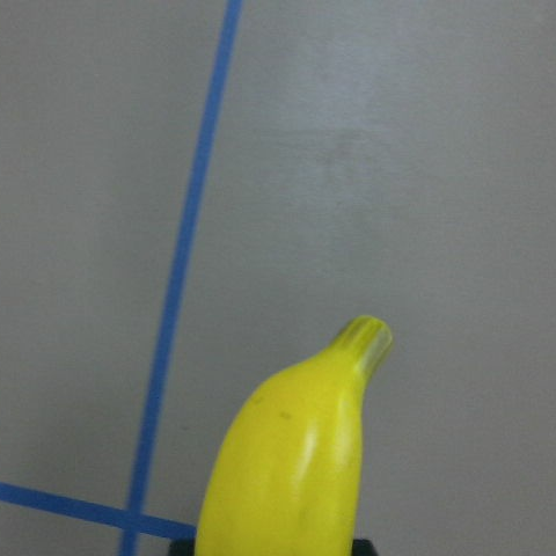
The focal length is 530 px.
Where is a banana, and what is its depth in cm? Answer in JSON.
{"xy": [284, 485], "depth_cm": 14.5}
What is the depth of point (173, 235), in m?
0.34
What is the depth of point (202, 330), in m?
0.33
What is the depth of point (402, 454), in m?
0.31
